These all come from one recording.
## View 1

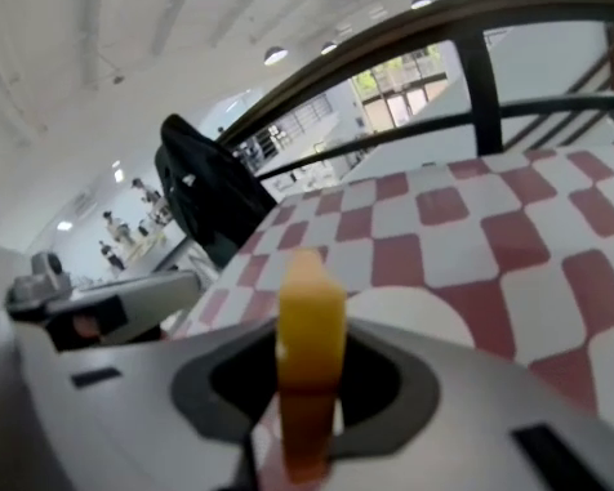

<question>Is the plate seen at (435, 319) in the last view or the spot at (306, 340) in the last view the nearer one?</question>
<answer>The spot at (306, 340) in the last view is nearer.</answer>
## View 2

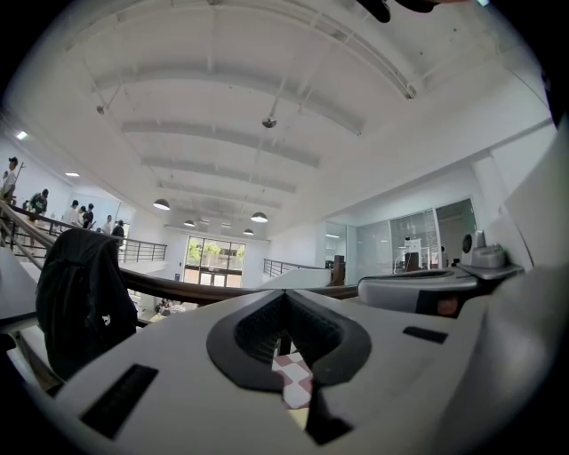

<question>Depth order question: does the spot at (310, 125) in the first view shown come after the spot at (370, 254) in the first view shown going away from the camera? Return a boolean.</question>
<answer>True</answer>
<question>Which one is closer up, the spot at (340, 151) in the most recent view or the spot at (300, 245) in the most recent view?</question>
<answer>It looks like the spot at (340, 151) in the most recent view is nearer.</answer>
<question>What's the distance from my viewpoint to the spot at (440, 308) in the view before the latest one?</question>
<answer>Maybe 0.16 m.</answer>
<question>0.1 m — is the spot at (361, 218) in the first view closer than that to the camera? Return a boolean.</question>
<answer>False</answer>
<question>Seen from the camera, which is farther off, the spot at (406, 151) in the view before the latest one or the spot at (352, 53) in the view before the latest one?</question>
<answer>The spot at (406, 151) in the view before the latest one sits farther back.</answer>
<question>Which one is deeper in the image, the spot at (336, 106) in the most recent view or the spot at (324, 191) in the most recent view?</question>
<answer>The spot at (324, 191) in the most recent view, by depth.</answer>
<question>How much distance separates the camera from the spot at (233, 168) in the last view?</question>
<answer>3.61 m, roughly.</answer>
